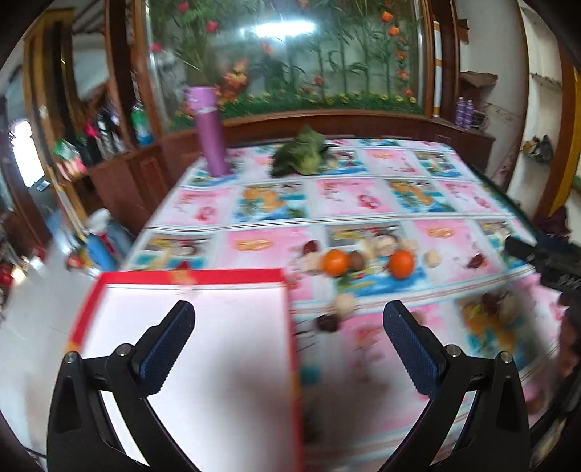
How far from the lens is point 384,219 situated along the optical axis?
324mm

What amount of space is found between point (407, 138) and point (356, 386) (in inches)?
58.63

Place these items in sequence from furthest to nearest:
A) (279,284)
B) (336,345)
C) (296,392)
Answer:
(279,284)
(336,345)
(296,392)

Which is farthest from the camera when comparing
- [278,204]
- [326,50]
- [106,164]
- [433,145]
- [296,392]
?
[106,164]

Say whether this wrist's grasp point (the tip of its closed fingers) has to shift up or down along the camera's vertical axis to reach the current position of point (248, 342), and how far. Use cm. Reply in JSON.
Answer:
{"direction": "down", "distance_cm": 6.4}

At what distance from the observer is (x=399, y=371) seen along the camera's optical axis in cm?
16.0

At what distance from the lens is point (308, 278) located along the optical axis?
0.26m

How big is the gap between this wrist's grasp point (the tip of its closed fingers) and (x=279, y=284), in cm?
11.4

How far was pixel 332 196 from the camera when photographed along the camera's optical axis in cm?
38.5

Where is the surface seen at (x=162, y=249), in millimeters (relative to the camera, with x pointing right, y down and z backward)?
(-194, 16, -308)

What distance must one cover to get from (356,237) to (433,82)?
147.2cm

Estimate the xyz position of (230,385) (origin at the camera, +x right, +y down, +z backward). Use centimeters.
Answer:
(-5.0, 12.8, -16.2)

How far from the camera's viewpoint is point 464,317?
18.4cm

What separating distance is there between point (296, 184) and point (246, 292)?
0.26 m

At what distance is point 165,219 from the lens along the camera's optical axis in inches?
14.39

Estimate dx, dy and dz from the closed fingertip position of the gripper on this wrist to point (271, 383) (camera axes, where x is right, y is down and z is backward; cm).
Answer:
(-1.4, 9.0, -3.3)

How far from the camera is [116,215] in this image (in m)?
1.30

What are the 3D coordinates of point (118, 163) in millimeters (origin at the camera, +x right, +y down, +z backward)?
(-1059, -474, -1039)

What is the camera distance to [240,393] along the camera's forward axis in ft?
0.51

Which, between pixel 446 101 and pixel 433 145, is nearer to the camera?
pixel 433 145

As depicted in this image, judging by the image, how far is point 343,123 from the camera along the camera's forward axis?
1.15 m

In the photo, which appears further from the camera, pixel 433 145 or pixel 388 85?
pixel 388 85

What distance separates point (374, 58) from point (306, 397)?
157.4 cm

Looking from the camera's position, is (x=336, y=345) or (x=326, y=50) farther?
(x=326, y=50)

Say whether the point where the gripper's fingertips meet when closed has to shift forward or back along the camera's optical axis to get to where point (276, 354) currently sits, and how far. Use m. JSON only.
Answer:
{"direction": "forward", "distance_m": 0.055}

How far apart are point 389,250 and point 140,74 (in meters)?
1.56

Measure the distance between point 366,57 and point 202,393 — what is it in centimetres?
158.1
